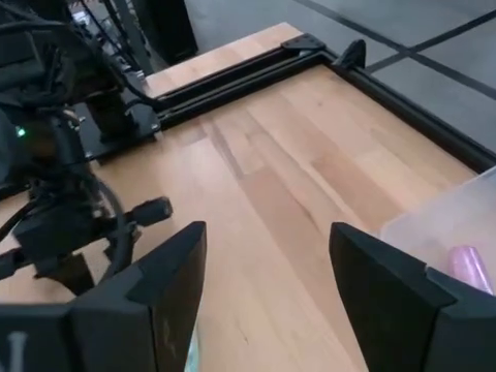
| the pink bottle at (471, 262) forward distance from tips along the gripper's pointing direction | 17.3 cm. |
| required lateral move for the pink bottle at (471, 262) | Right. |
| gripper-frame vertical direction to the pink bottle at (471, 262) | Down. |
